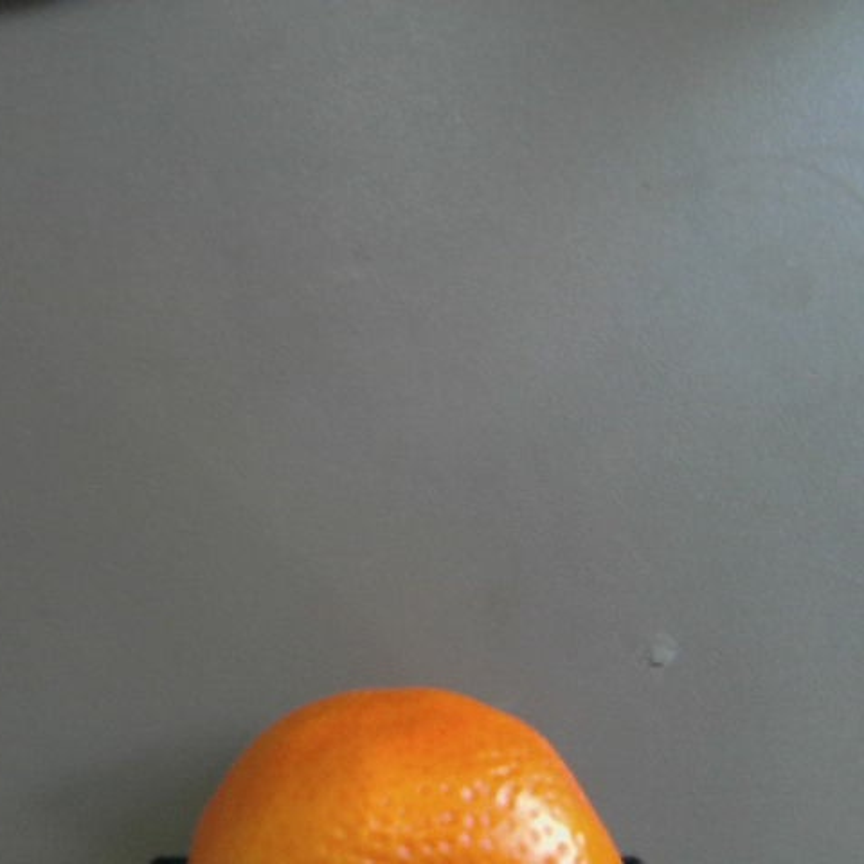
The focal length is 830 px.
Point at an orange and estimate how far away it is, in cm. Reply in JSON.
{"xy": [413, 774], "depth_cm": 11.8}
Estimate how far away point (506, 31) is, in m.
0.193
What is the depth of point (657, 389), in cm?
18.1
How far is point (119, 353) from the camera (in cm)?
18.1
